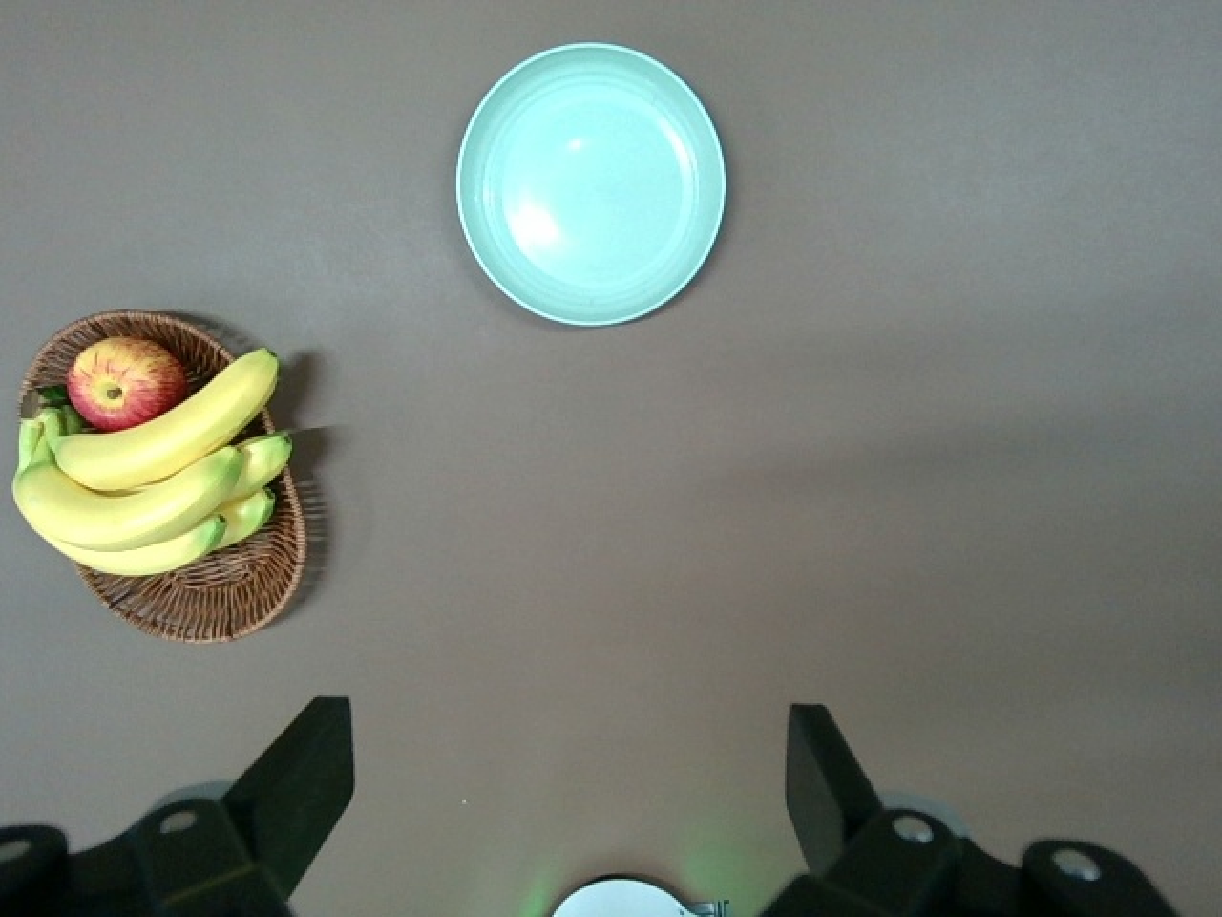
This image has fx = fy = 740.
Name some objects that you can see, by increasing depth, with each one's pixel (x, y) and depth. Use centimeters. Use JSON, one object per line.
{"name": "yellow banana", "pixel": [167, 444], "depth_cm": 53.0}
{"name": "yellow banana", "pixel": [56, 507], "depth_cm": 53.3}
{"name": "red apple", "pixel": [117, 383], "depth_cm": 53.6}
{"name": "yellow banana", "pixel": [176, 553], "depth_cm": 55.2}
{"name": "yellow banana", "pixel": [264, 455], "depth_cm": 55.8}
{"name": "turquoise plate", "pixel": [590, 178], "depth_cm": 56.3}
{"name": "yellow banana", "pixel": [243, 516], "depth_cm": 57.4}
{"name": "brown wicker basket", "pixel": [231, 593], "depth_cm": 63.7}

